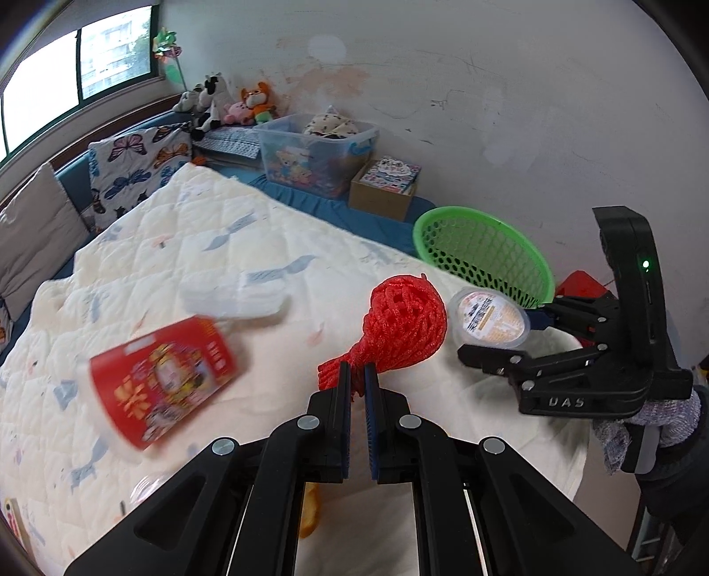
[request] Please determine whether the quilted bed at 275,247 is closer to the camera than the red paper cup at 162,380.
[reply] no
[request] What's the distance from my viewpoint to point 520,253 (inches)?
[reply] 18.3 in
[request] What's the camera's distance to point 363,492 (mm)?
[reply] 158 mm
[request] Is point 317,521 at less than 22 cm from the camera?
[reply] yes
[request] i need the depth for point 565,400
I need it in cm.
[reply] 10.3 cm
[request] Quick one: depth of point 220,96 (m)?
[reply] 1.008 m
